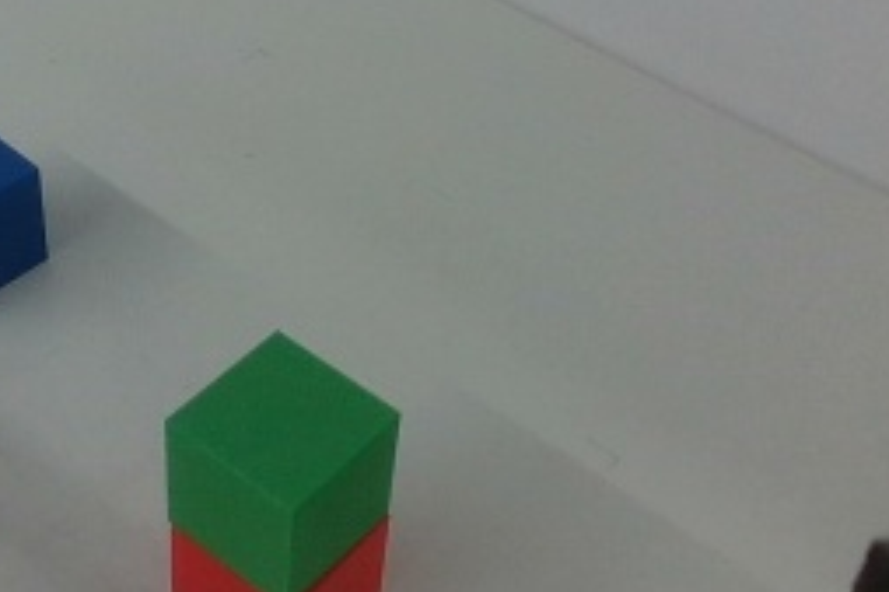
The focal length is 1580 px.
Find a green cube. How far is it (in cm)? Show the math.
Position in the image: (278, 436)
Opposite edges: (201, 542), (357, 386)
Size in the image = √((357 - 201)² + (542 - 386)²) = 221 px
Real size ≈ 6.8 cm
Distance from the camera = focal length · real size / size in the image = 1580 · 6.8 / 221 = 48.6 cm
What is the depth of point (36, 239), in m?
0.633
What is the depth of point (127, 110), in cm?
72.2
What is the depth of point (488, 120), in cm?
73.0
